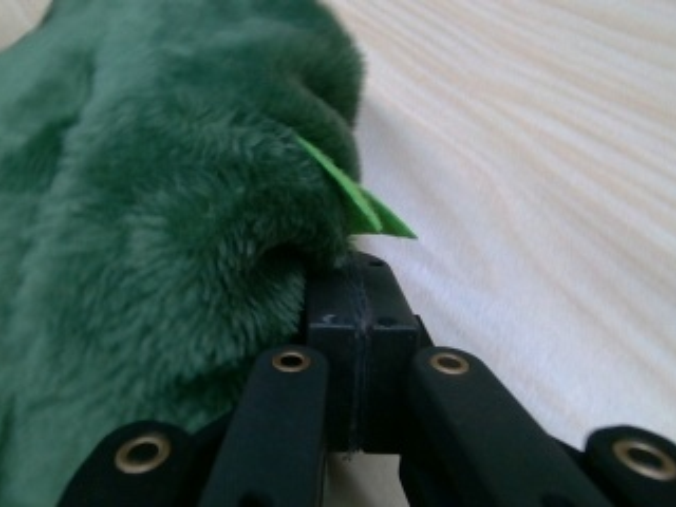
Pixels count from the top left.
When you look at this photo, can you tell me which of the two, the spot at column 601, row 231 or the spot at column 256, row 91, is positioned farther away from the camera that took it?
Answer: the spot at column 601, row 231
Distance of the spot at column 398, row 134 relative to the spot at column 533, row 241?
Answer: 5.5 cm
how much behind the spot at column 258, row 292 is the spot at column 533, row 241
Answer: 5.5 cm
